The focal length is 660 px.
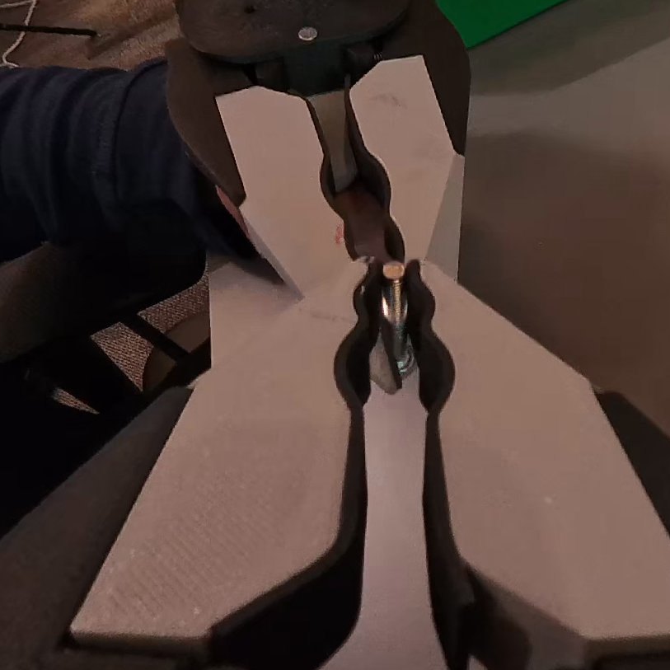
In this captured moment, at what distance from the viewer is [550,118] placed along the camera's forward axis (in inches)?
11.79

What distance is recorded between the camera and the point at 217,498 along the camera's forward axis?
0.081 meters

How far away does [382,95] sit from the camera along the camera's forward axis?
0.629 ft

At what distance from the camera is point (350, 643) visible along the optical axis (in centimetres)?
23.2

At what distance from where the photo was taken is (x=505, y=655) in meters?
0.069

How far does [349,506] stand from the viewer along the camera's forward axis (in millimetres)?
78

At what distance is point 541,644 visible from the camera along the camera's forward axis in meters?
0.064

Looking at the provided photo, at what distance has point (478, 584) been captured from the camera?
2.68 inches

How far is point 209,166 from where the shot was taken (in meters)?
0.186
